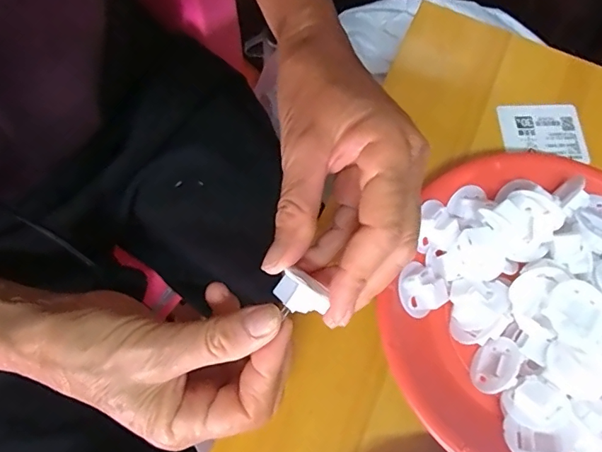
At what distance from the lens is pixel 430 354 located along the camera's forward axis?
0.898 feet

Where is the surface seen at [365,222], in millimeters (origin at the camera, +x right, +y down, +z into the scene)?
(27, -1, 201)

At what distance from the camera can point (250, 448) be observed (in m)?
0.264

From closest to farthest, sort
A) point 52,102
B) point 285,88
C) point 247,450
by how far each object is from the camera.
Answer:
point 285,88
point 247,450
point 52,102

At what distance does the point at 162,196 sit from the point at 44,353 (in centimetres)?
19.5

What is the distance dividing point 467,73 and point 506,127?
5.3 centimetres

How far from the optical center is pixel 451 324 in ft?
0.912

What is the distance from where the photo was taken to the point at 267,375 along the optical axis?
214mm

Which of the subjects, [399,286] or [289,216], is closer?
[289,216]

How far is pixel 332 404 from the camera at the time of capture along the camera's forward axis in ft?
0.894

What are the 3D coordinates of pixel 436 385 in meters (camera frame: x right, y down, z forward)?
(0.075, 0.089, 0.261)

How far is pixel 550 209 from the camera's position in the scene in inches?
10.44

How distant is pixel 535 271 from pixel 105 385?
230mm

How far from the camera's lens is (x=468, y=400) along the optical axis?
269 millimetres

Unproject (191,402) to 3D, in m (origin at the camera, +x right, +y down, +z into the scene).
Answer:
(-0.051, 0.082, 0.219)

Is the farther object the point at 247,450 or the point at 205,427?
the point at 247,450

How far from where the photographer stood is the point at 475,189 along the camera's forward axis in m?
0.296

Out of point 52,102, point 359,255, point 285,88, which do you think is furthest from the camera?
point 52,102

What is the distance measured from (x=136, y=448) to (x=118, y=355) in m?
0.201

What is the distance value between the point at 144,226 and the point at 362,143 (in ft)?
0.805

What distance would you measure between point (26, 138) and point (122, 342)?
185 mm

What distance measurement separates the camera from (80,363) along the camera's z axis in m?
0.213

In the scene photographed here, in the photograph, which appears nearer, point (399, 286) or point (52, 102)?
point (399, 286)
